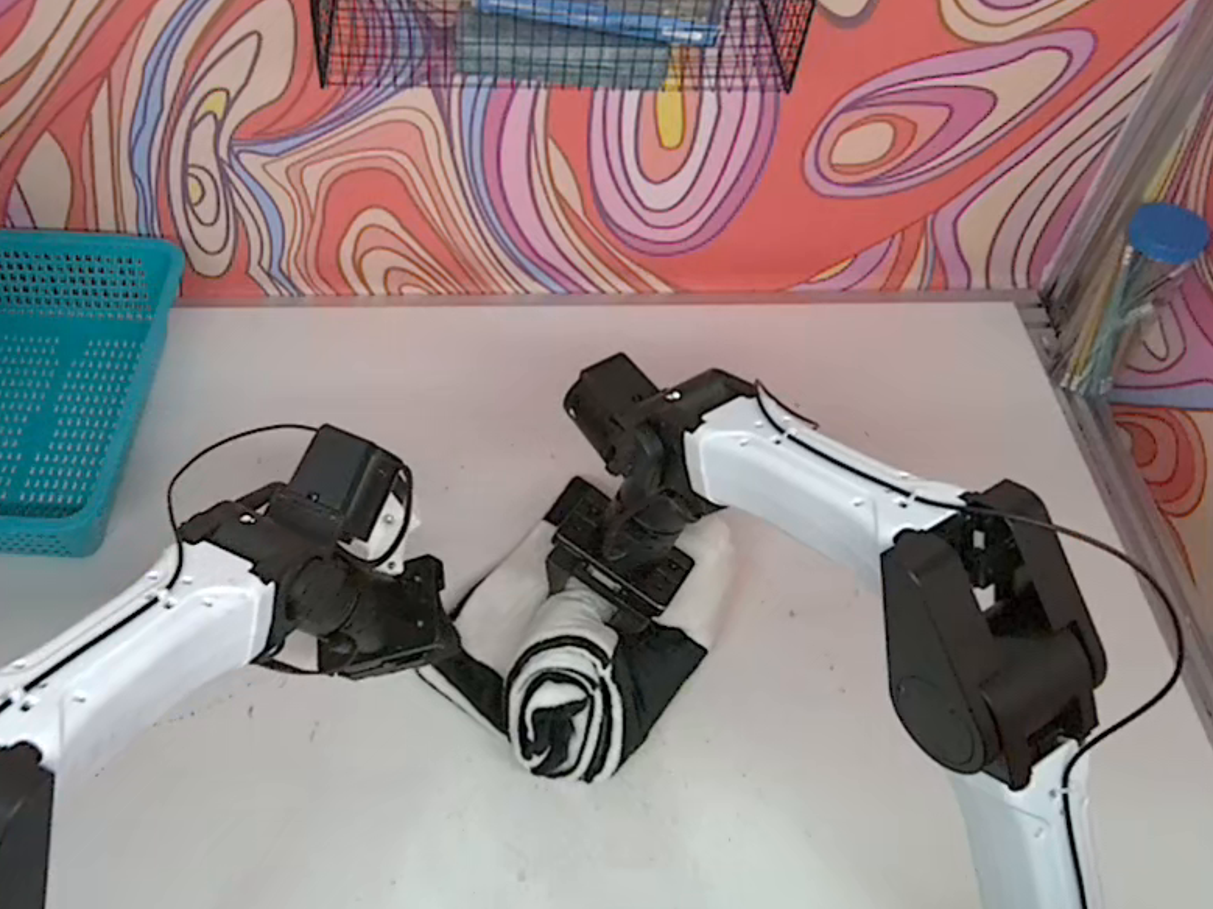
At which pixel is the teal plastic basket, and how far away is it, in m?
(8, 417), 1.129 m
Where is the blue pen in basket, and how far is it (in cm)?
(558, 10), 89.4 cm
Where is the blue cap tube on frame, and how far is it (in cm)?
(1162, 242), 103.7 cm
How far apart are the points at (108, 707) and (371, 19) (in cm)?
71.0
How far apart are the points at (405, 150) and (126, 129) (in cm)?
26.9
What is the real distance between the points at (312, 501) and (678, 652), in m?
0.367
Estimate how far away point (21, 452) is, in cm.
109.8
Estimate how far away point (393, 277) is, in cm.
124.5
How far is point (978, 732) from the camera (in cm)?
55.8
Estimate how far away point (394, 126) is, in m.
1.101
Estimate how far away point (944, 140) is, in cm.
111.9
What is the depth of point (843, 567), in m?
0.631
